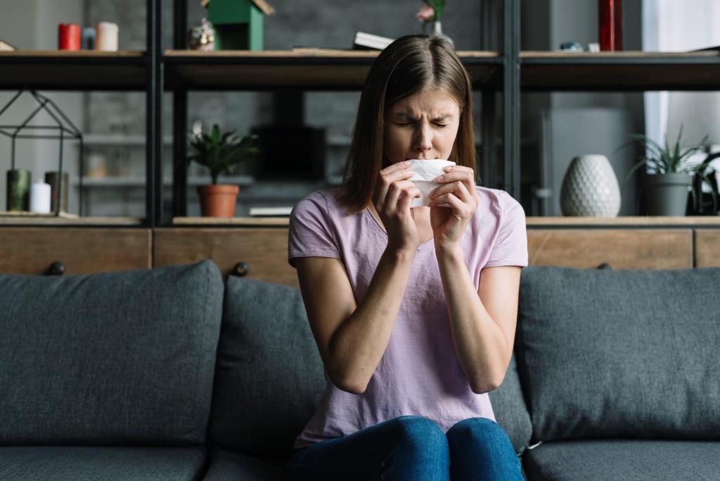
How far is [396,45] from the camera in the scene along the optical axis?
1.40 meters

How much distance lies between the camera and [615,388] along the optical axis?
65.7 inches

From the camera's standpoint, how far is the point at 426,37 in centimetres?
143

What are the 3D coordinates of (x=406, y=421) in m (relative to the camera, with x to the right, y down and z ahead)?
(0.07, 0.27, 1.12)

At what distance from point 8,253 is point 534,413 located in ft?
4.74

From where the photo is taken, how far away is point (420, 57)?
4.47 ft

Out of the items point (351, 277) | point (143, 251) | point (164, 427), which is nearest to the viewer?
point (351, 277)

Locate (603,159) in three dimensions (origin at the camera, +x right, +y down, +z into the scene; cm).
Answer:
(70, -23, 213)

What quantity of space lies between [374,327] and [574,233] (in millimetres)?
964

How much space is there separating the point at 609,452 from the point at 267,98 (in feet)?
19.5

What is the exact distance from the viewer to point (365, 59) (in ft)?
6.75

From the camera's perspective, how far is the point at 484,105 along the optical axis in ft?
7.72

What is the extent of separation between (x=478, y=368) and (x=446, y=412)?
0.33 ft

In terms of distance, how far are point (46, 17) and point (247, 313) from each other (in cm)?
500

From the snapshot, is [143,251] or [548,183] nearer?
[143,251]

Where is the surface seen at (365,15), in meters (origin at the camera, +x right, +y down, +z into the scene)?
(0.05, -2.15, 7.06)

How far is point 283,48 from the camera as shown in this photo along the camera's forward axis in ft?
23.3

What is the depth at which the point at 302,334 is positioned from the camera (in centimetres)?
175

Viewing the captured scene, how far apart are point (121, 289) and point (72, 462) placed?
440 mm

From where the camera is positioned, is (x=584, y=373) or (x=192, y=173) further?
(x=192, y=173)

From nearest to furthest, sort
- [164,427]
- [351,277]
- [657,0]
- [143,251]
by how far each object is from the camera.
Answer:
[351,277] → [164,427] → [143,251] → [657,0]

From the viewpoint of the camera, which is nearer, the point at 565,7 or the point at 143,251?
the point at 143,251

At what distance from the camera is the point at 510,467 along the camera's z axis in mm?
1082
